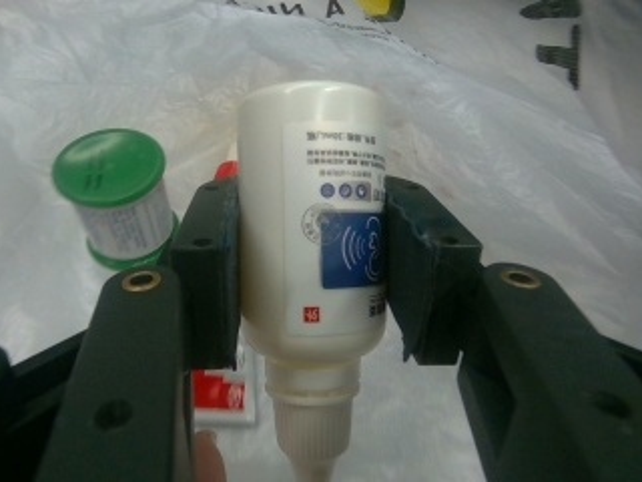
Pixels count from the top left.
Tell me how far it is between pixel (139, 153) and the white bottle at pixel (313, 215). (Unit: centimeters) Return JSON.
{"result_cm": 9.8}
How far back from pixel (261, 125) is pixel (139, 153) along the optical axis in centimeters? Return JSON.
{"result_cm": 6.6}
Give me the range from the camera to pixel (402, 165). (Unit: centimeters) Return JSON.
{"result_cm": 24.1}
Is pixel (285, 252) farther from the camera than pixel (163, 139)? Return JSON.
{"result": false}
The white bottle at pixel (313, 215): less than 5 cm from camera? Return JSON.
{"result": false}
Tell me the distance between the camera and pixel (37, 77). (Unit: centimeters) Return JSON.
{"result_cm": 23.5}
Let me know the depth of pixel (526, 246). (Unit: centimeters) Return JSON.
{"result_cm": 21.8}
